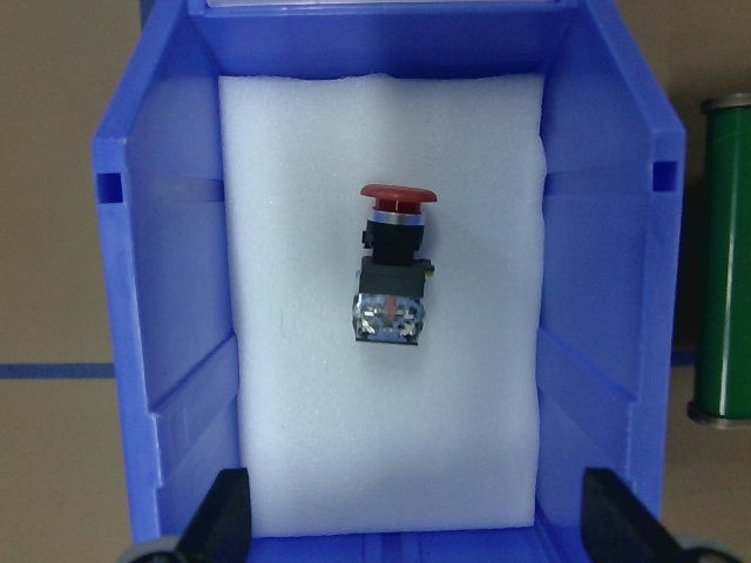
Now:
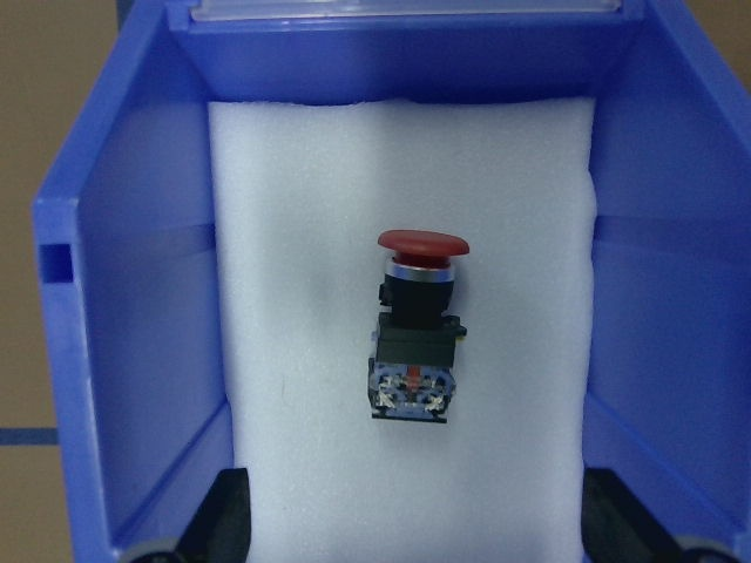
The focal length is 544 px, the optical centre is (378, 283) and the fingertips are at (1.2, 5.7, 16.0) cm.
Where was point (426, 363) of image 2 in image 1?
[400, 294]
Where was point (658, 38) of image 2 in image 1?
[586, 23]
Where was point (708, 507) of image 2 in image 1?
[613, 391]
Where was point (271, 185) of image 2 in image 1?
[271, 147]
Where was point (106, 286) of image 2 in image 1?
[146, 215]
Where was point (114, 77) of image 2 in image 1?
[148, 52]
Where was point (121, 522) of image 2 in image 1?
[156, 397]
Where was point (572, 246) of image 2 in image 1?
[525, 200]
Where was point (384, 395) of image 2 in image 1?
[366, 322]
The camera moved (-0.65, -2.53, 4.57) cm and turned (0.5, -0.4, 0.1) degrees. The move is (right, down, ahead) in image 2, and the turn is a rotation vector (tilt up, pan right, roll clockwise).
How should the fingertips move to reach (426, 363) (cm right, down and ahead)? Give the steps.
In image 1: (400, 294)
Lens distortion: small
With the camera's turn undone = (400, 294) rotated by (-0.5, 0.4, -0.1) degrees = (404, 299)
Shift in y = 299 - 363 = -64 px
Pixels from centre = 299 - 283 = 16 px
Depth = (focal length · move down - pixels from centre · move ahead) / shift = (544 · (-2.53) - 16 · 4.57) / (-64) = (-1376.32 - 73.12) / (-64) = -1449.44 / (-64) = 22.6 cm
Right of the camera = (x - centre x) · depth / focal length = (426 - 378) · 22.6 / 544 = 2.0 cm
Down from the camera = (y - centre y) · depth / focal length = (363 - 283) · 22.6 / 544 = 3.3 cm
Offset = (right, down, depth) - fingertips = (2.0, 3.3, 22.6) - (1.2, 5.7, 16.0) = (0.8, -2.4, 6.6) cm
Between the fingers? no
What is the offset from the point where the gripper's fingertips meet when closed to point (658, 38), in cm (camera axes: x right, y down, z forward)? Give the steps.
In image 1: (586, 23)
Lens distortion: small
With the camera's turn undone = (586, 23) rotated by (-0.5, 0.4, -0.1) degrees = (589, 28)
Shift in x = 589 - 658 = -69 px
Pixels from centre = 589 - 378 = 211 px
Depth = (focal length · move right - pixels from centre · move ahead) / shift = (544 · (-0.65) - 211 · 4.57) / (-69) = (-353.6 - 964.27) / (-69) = -1317.87 / (-69) = 19.1 cm
Right of the camera = (x - centre x) · depth / focal length = (658 - 378) · 19.1 / 544 = 9.8 cm
Down from the camera = (y - centre y) · depth / focal length = (38 - 283) · 19.1 / 544 = -8.6 cm
Offset = (right, down, depth) - fingertips = (9.8, -8.6, 19.1) - (1.2, 5.7, 16.0) = (8.6, -14.3, 3.1) cm
Between the fingers? no
